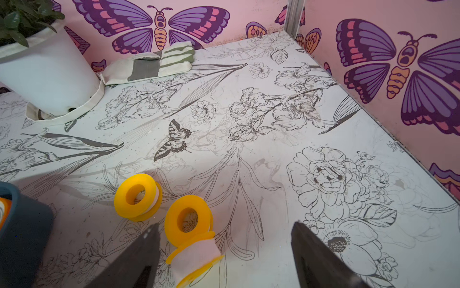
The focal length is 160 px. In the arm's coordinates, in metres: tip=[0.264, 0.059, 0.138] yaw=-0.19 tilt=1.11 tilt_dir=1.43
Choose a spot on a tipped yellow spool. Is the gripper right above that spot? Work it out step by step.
Tipped yellow spool: pixel (196, 259)
Going straight down, the gripper lands at: (237, 253)
Error right in the picture ≈ -0.036 m
Error up in the picture ≈ -0.007 m
Picture right, in the arm's axes = (cos(yaw), sin(yaw)) = (cos(-0.19), sin(-0.19)) = (0.982, -0.189)
Picture up, in the arm's axes = (-sin(yaw), cos(yaw)) = (0.189, 0.982)
Move = error right × picture right + error up × picture up = -0.036 × (0.982, -0.189) + (-0.007) × (0.189, 0.982) = (-0.037, 0.000) m
Goal = tip + move = (0.264, 0.059) + (-0.037, 0.000) = (0.227, 0.059) m
Length of the move = √((-0.037)² + 0.000²) = 0.037 m
Lined up (within 0.02 m)? 0.037 ≥ 0.02, so no
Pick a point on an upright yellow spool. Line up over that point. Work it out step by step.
Upright yellow spool: pixel (171, 231)
Going straight down, the gripper lands at: (237, 253)
Error right in the picture ≈ -0.078 m
Error up in the picture ≈ 0.020 m
Picture right, in the arm's axes = (cos(yaw), sin(yaw)) = (cos(-0.19), sin(-0.19)) = (0.982, -0.189)
Picture up, in the arm's axes = (-sin(yaw), cos(yaw)) = (0.189, 0.982)
Move = error right × picture right + error up × picture up = -0.078 × (0.982, -0.189) + 0.020 × (0.189, 0.982) = (-0.073, 0.034) m
Goal = tip + move = (0.264, 0.059) + (-0.073, 0.034) = (0.191, 0.093) m
Length of the move = √((-0.073)² + 0.034²) = 0.081 m
Lined up before the move (within 0.02 m)? 0.081 ≥ 0.02, so no
